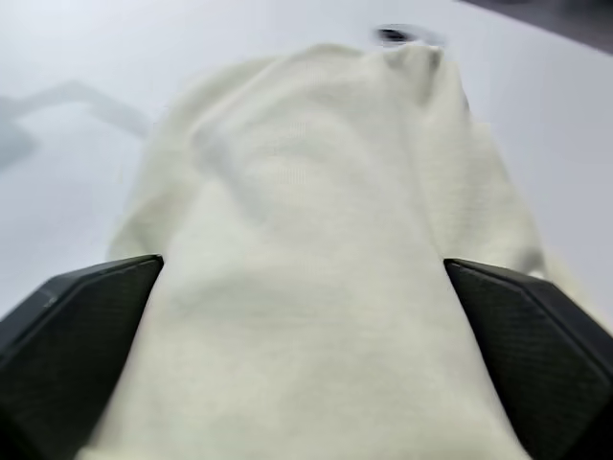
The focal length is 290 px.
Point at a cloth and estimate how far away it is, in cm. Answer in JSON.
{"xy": [316, 240], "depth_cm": 7.9}
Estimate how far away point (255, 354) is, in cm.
6.8
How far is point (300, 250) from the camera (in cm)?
7.7
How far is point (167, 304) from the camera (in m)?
0.08
